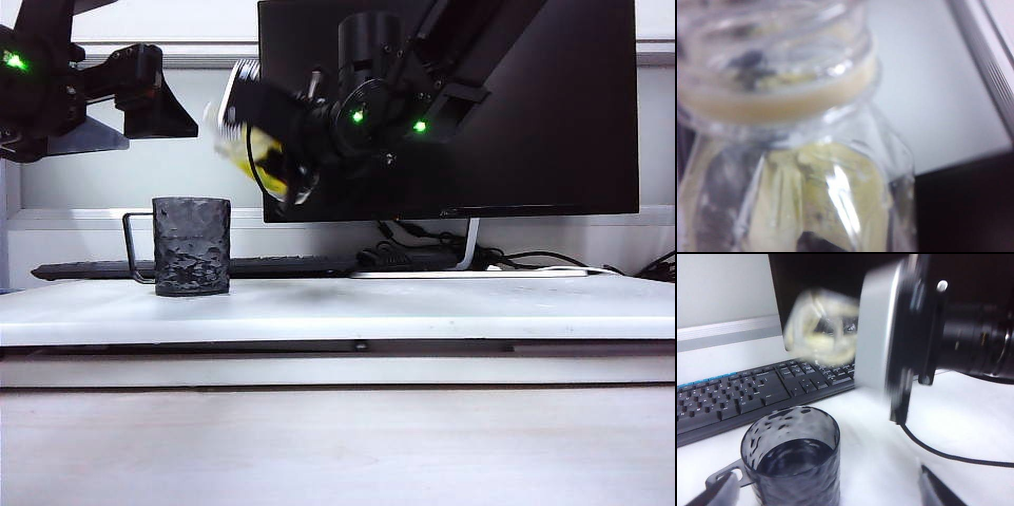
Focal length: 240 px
You're trying to reach the black keyboard @ 745,391. Move left or right? Reply in plain English.
Answer:
To center on the black keyboard @ 745,391, the arm must translate left.
Along the line the hand is pointing, how far ahead of the fingertips does the black keyboard @ 745,391 lie? Reply in plain English.
Answer:
Along the tool axis, the black keyboard @ 745,391 sits beyond the tool tip by 252 millimeters.
